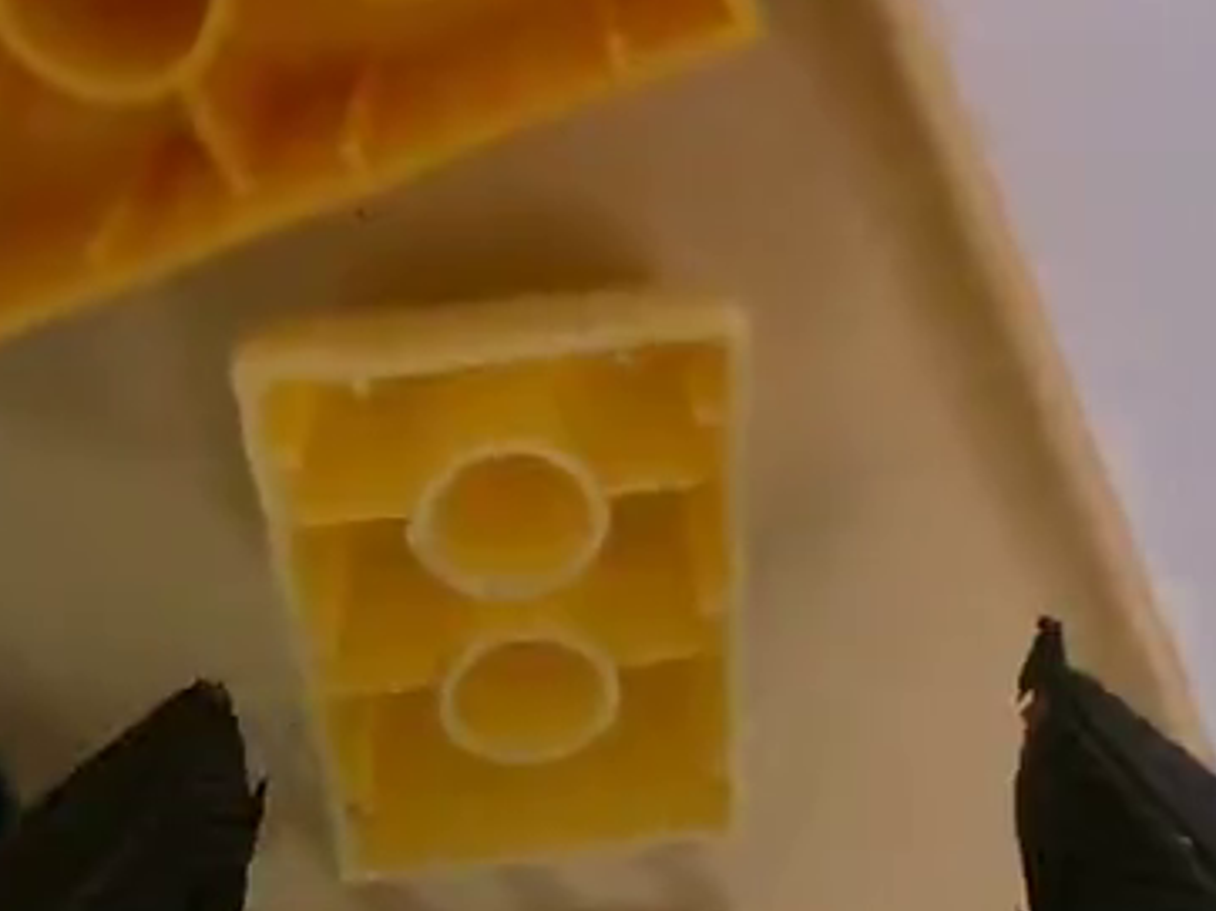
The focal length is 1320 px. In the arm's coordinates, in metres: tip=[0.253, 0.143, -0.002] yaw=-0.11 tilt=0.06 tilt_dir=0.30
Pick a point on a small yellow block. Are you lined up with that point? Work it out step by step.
Small yellow block: at (525, 600)
Where the gripper would land: (635, 725)
Error right in the picture ≈ -0.007 m
Error up in the picture ≈ 0.011 m
Picture right, in the arm's axes = (cos(yaw), sin(yaw)) = (cos(-0.11), sin(-0.11)) = (0.994, -0.110)
Picture up, in the arm's axes = (-sin(yaw), cos(yaw)) = (0.110, 0.994)
Move = error right · picture right + error up · picture up = -0.007 · (0.994, -0.110) + 0.011 · (0.110, 0.994) = (-0.006, 0.012) m
Target = tip + move = (0.253, 0.143) + (-0.006, 0.012) = (0.247, 0.155) m
Length of the move = √((-0.006)² + 0.012²) = 0.013 m
Lined up (within 0.02 m)? 0.013 < 0.02, so yes
